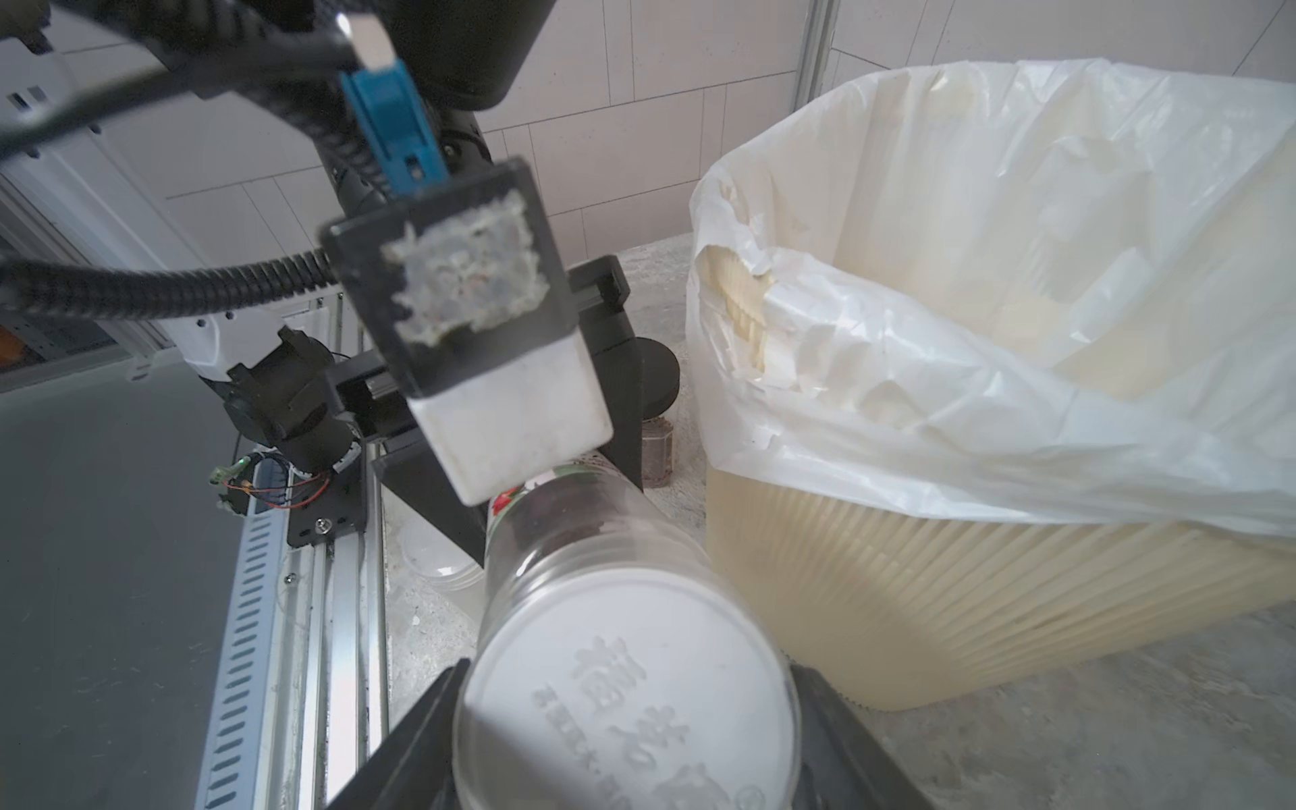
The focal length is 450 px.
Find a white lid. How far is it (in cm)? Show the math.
Pixel: (628, 701)
Endpoints: (464, 688), (792, 688)
Apparent size = 792 − 464 = 328 px
Actual size ≈ 5.6 cm
Distance = focal length × actual size ÷ apparent size = 450 × 5.6 ÷ 328 = 7.7 cm
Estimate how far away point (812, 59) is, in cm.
67.0
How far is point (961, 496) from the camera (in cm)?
13.8
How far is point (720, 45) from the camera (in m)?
0.65
